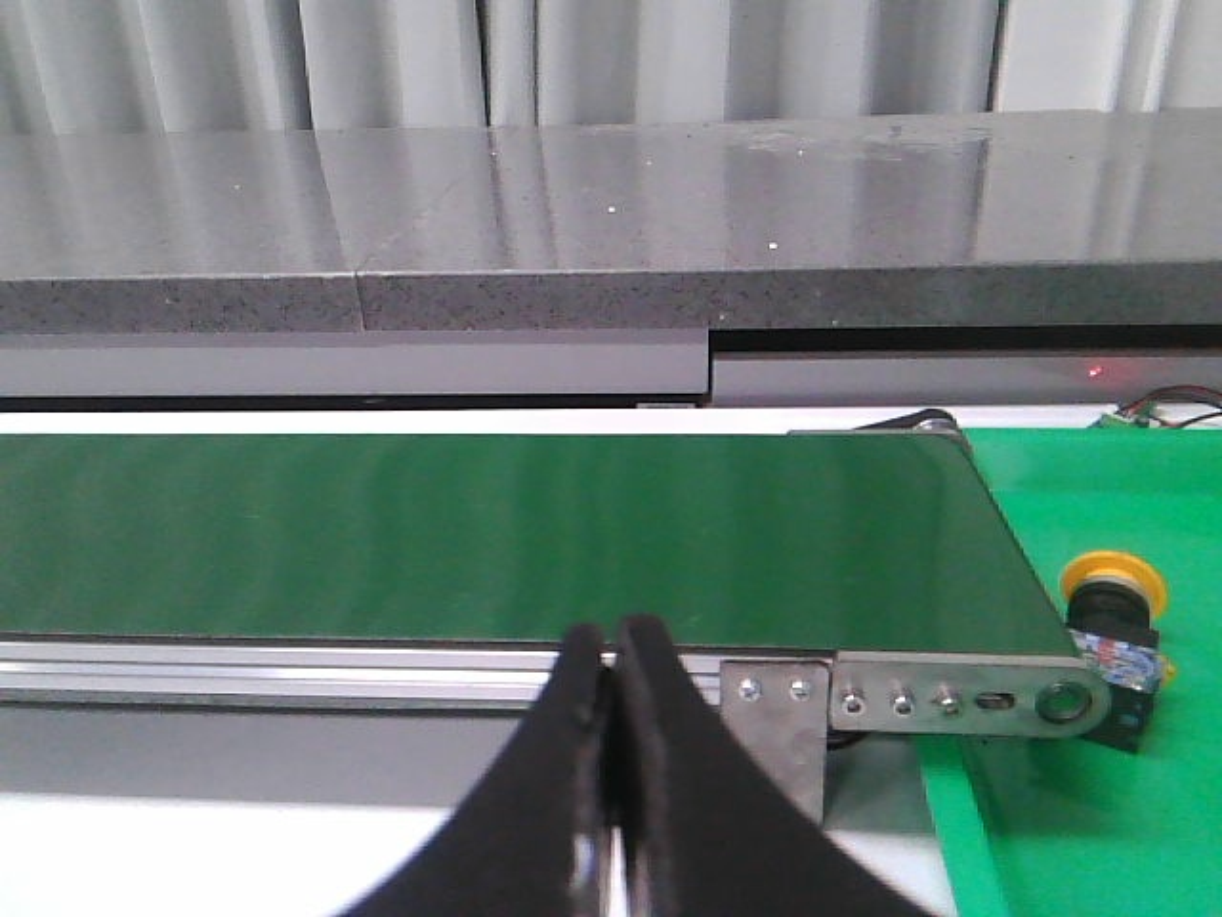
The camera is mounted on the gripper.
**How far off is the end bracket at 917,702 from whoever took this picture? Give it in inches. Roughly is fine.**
11in.

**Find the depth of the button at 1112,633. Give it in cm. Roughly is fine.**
35cm.

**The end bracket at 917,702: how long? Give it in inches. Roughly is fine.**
3in.

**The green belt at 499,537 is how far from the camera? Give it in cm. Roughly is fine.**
36cm.

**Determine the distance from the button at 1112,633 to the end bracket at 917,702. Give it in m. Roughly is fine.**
0.11m.

